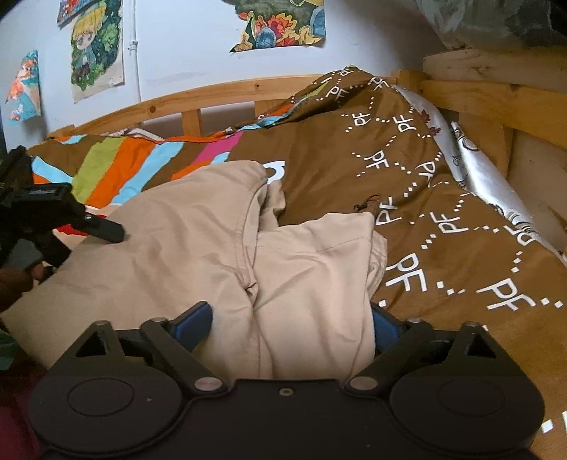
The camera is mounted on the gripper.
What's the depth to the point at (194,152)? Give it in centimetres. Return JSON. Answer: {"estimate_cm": 52.9}
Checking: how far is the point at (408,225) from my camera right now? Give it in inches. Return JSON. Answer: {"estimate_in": 8.5}
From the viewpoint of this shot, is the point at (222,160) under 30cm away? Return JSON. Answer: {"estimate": false}
